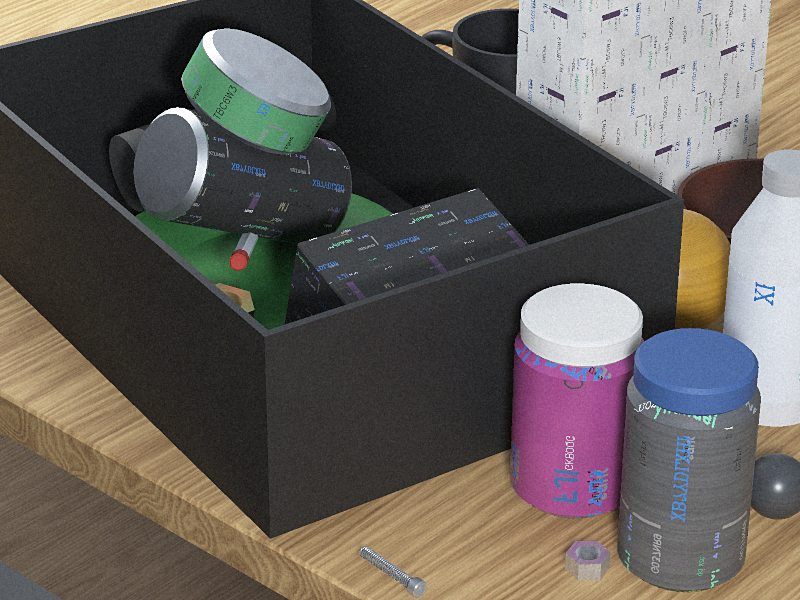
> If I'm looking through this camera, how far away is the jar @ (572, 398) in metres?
1.17
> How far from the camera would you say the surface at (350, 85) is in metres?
1.52
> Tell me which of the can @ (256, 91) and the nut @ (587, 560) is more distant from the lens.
can
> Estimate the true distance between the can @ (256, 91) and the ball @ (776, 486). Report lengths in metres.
0.38
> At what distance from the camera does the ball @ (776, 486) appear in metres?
1.19
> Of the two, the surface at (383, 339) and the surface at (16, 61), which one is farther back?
surface at (16, 61)
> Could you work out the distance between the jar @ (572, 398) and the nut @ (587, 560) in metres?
0.08
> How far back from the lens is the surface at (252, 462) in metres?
1.19
